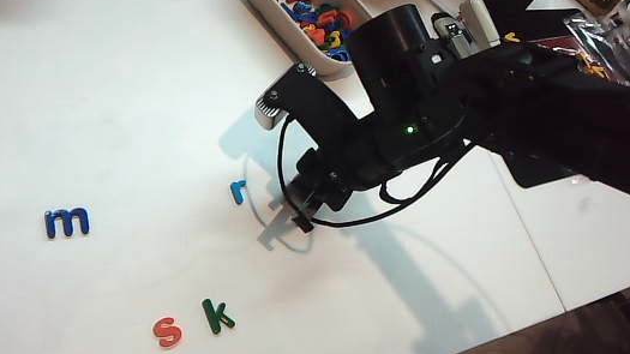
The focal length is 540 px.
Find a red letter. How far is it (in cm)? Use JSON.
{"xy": [167, 333], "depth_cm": 46.3}
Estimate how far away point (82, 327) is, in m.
0.441
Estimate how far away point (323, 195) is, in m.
0.473
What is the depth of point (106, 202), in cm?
49.2
